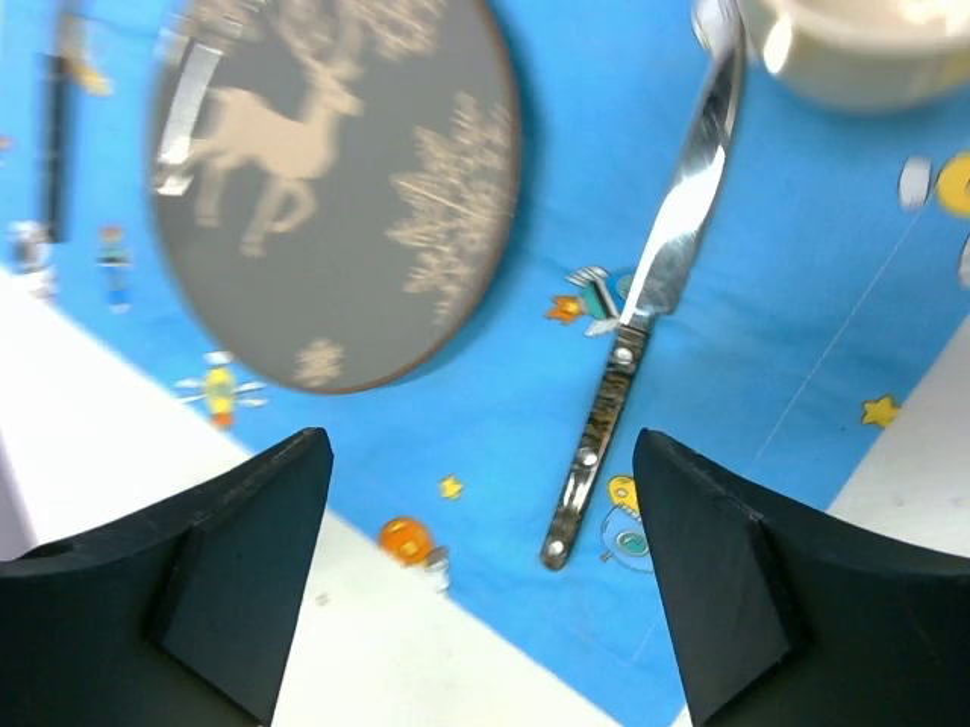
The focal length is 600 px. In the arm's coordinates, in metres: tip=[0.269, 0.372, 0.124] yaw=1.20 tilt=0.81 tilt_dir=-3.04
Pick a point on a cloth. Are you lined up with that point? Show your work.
Cloth: pixel (826, 296)
Spot straight below the gripper: (599, 372)
Error right in the picture: about 0.081 m
Error up in the picture: about 0.032 m
Picture right, in the arm's axes = (cos(yaw), sin(yaw)) = (cos(1.20), sin(1.20)) = (0.362, 0.932)
Picture up, in the arm's axes = (-sin(yaw), cos(yaw)) = (-0.932, 0.362)
Move = error right * picture right + error up * picture up = 0.081 * (0.362, 0.932) + 0.032 * (-0.932, 0.362) = (-0.001, 0.087) m
New position = tip + move = (0.269, 0.372) + (-0.001, 0.087) = (0.268, 0.459) m
Distance to move = sqrt((-0.001)^2 + 0.087^2) = 0.087 m
Lined up (within 0.02 m)? 0.087 >= 0.02, so no
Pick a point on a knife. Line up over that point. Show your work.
Knife: pixel (661, 273)
Spot straight below the gripper: (599, 372)
Error right in the picture: about 0.024 m
Error up in the picture: about 0.040 m
Picture right, in the arm's axes = (cos(yaw), sin(yaw)) = (cos(1.20), sin(1.20)) = (0.362, 0.932)
Picture up, in the arm's axes = (-sin(yaw), cos(yaw)) = (-0.932, 0.362)
Move = error right * picture right + error up * picture up = 0.024 * (0.362, 0.932) + 0.040 * (-0.932, 0.362) = (-0.029, 0.037) m
New position = tip + move = (0.269, 0.372) + (-0.029, 0.037) = (0.240, 0.409) m
Distance to move = sqrt((-0.029)^2 + 0.037^2) = 0.047 m
Lined up to begin with (within 0.02 m)? 0.047 >= 0.02, so no
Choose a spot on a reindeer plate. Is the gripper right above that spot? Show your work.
Reindeer plate: pixel (335, 162)
Spot straight below the gripper: (599, 372)
Error right in the picture: about -0.126 m
Error up in the picture: about 0.093 m
Picture right, in the arm's axes = (cos(yaw), sin(yaw)) = (cos(1.20), sin(1.20)) = (0.362, 0.932)
Picture up, in the arm's axes = (-sin(yaw), cos(yaw)) = (-0.932, 0.362)
Move = error right * picture right + error up * picture up = -0.126 * (0.362, 0.932) + 0.093 * (-0.932, 0.362) = (-0.132, -0.084) m
New position = tip + move = (0.269, 0.372) + (-0.132, -0.084) = (0.137, 0.288) m
Distance to move = sqrt((-0.132)^2 + (-0.084)^2) = 0.156 m
Lined up (within 0.02 m)? 0.156 >= 0.02, so no
